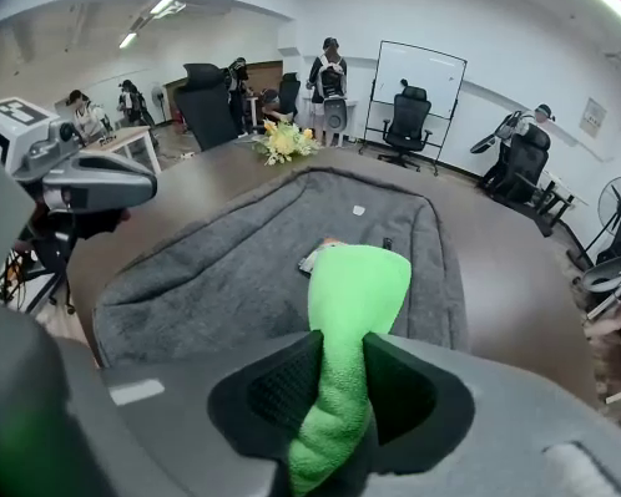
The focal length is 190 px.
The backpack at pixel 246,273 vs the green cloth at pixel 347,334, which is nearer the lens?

green cloth

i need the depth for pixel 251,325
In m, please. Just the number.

0.17

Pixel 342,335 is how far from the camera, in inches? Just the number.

4

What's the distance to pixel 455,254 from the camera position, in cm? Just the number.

21

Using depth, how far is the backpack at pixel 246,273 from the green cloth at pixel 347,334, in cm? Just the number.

14

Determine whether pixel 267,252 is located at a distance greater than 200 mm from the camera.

yes

